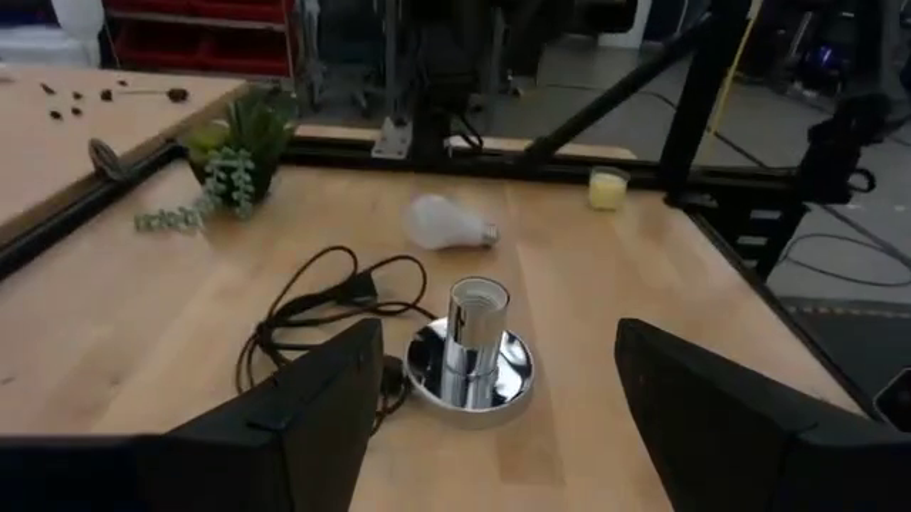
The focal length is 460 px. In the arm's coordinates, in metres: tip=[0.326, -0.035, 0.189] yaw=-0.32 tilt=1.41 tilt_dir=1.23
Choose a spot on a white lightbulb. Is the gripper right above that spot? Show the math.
White lightbulb: pixel (441, 225)
Going straight down, the gripper lands: below the image
Gap right in the image ≈ -0.013 m
Gap up in the image ≈ 0.354 m
Image right, in the arm's axes = (cos(yaw), sin(yaw)) = (cos(-0.32), sin(-0.32)) = (0.949, -0.315)
Image up, in the arm's axes = (-sin(yaw), cos(yaw)) = (0.315, 0.949)
Move = gap right × image right + gap up × image up = -0.013 × (0.949, -0.315) + 0.354 × (0.315, 0.949) = (0.099, 0.340) m
Target = tip + move = (0.326, -0.035) + (0.099, 0.340) = (0.425, 0.305) m
Length of the move = √(0.099² + 0.340²) = 0.354 m
Lined up (within 0.02 m)? 0.354 ≥ 0.02, so no
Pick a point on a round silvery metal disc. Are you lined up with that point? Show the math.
Round silvery metal disc: pixel (481, 400)
Going straight down, the gripper lands: below the image
Gap right in the image ≈ 0.024 m
Gap up in the image ≈ 0.142 m
Image right, in the arm's axes = (cos(yaw), sin(yaw)) = (cos(-0.32), sin(-0.32)) = (0.949, -0.315)
Image up, in the arm's axes = (-sin(yaw), cos(yaw)) = (0.315, 0.949)
Move = gap right × image right + gap up × image up = 0.024 × (0.949, -0.315) + 0.142 × (0.315, 0.949) = (0.068, 0.127) m
Target = tip + move = (0.326, -0.035) + (0.068, 0.127) = (0.394, 0.092) m
Length of the move = √(0.068² + 0.127²) = 0.144 m
Lined up (within 0.02 m)? 0.144 ≥ 0.02, so no
